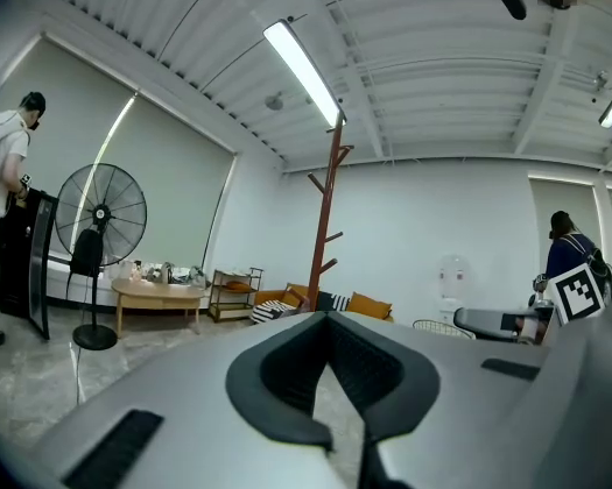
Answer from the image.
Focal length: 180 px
What's the distance to point (x=239, y=148) from the camera position (metres)? Roughly is fine.
2.5
Depth check: which is nearer the camera, point (x=441, y=307) or the stand at pixel (x=326, y=220)?
stand at pixel (x=326, y=220)
